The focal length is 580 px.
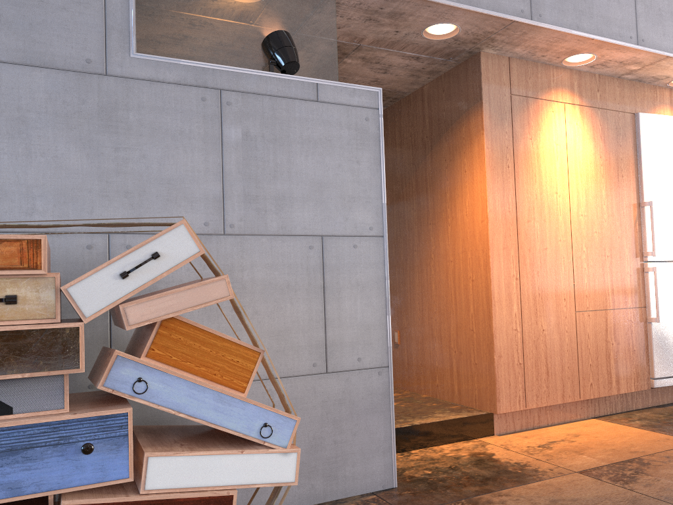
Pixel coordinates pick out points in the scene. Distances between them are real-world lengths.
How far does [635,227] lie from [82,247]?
4148mm

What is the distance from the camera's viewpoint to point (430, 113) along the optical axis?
15.4 ft

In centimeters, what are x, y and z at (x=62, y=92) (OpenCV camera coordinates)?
(-127, -73, 247)

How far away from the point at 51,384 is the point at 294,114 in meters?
1.73

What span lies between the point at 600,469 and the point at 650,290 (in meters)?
2.06

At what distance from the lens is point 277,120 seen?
290 centimetres

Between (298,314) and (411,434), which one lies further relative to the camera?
(411,434)

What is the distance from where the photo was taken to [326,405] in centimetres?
293

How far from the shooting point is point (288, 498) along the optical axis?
2811 millimetres

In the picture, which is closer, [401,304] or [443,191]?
[443,191]

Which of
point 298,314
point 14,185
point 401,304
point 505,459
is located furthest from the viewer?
point 401,304

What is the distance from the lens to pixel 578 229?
4477mm

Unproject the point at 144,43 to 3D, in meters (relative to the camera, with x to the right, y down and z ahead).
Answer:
(-1.02, -1.04, 2.73)

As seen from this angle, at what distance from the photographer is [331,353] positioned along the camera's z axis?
296 cm

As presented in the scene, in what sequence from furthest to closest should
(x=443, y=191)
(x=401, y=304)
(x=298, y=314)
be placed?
(x=401, y=304)
(x=443, y=191)
(x=298, y=314)

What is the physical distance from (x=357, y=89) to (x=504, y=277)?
5.80 ft

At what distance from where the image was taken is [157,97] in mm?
2641

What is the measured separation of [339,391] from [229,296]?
3.91 ft

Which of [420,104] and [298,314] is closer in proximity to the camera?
[298,314]

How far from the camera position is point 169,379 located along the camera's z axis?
6.22ft

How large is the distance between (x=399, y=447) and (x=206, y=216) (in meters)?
1.98

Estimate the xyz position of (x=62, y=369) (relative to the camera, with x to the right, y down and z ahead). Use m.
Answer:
(-0.88, 0.31, 1.72)

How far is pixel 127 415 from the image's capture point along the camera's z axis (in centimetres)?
183
